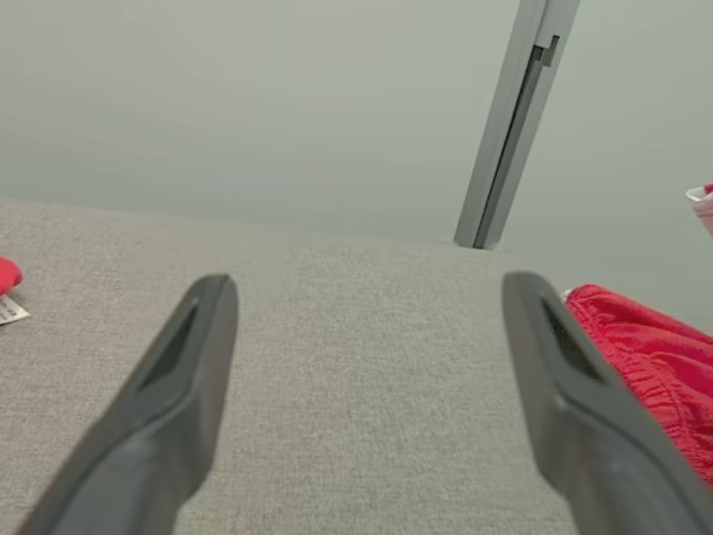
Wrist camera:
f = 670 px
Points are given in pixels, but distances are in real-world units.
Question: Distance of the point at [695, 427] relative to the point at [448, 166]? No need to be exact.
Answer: 509 mm.

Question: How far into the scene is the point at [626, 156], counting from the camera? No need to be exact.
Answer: 801 mm.

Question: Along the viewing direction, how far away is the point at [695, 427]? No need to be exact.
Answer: 303 mm.

